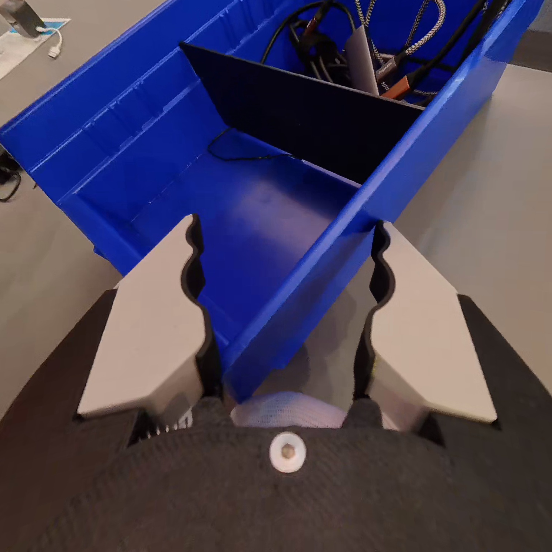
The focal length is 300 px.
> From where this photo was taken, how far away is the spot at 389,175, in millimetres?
112 mm.
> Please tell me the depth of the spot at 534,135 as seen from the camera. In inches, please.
I'd say 7.6 in.
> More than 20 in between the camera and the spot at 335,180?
no
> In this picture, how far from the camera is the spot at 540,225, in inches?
I'd estimate 6.7 in.
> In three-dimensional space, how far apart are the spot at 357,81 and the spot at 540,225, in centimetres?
Estimated: 14.8 cm.
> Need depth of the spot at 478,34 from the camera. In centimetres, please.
Its depth is about 12.1 cm.
